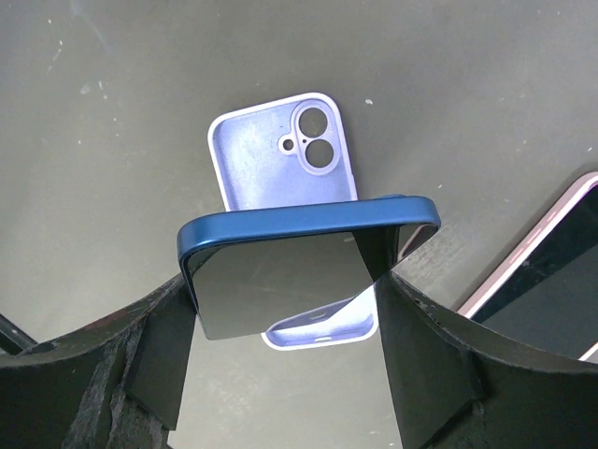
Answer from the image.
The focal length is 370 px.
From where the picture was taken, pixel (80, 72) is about 21.2 cm away.
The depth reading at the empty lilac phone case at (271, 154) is 21.4 cm.
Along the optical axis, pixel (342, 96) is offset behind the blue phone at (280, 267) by 9.6 cm.
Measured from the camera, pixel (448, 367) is 8.1 cm away.
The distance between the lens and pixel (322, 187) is 21.7 cm.
